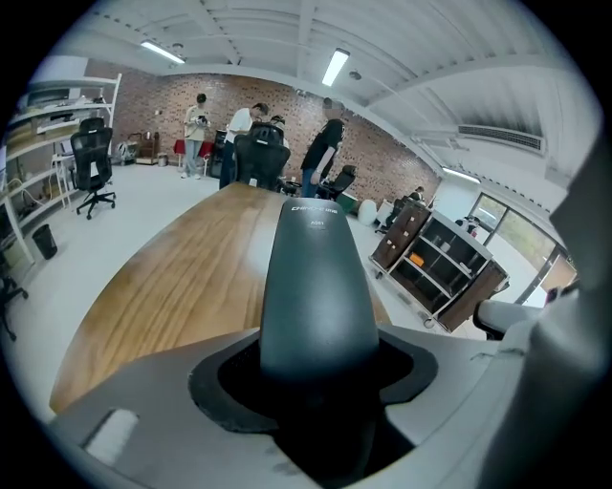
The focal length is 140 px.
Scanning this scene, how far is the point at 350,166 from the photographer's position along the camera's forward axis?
6.519 ft

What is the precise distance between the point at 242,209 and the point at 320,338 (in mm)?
502

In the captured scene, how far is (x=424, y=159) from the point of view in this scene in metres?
2.92

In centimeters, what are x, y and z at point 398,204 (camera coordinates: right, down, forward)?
(196.4, -90.3, 278.5)

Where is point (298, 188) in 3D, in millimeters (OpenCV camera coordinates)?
(-185, -1148, 2748)

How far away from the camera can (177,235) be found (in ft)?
0.87

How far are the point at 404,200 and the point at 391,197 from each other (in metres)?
0.91

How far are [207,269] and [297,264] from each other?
0.25 metres

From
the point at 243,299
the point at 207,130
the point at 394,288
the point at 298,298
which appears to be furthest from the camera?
the point at 207,130

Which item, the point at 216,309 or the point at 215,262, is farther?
the point at 215,262

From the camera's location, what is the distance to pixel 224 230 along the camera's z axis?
1.132 ft

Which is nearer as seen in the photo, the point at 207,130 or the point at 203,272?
the point at 203,272

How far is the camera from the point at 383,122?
2.50m

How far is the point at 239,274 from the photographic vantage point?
0.858 feet

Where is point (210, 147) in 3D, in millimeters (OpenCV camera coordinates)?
(-1966, -2000, 2249)

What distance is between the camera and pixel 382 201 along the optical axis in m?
3.60

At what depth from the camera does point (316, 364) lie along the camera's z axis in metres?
0.05

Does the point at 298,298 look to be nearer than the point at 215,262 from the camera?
Yes

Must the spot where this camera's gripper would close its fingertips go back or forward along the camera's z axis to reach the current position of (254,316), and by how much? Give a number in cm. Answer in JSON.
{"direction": "forward", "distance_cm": 9.9}

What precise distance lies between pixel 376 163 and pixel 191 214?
12.711 feet

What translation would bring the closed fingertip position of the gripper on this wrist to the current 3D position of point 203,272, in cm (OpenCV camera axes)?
(-20.1, -0.4, 11.9)

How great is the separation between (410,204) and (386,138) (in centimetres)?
272.3

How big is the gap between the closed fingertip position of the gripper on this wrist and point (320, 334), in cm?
5.3

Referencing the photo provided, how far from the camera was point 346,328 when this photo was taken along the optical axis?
6.1 centimetres

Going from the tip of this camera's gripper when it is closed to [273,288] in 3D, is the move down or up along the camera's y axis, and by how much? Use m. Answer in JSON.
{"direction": "up", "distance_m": 0.032}

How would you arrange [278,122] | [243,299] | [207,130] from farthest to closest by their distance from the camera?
[207,130], [278,122], [243,299]

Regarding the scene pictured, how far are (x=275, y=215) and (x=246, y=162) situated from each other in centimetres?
94.5
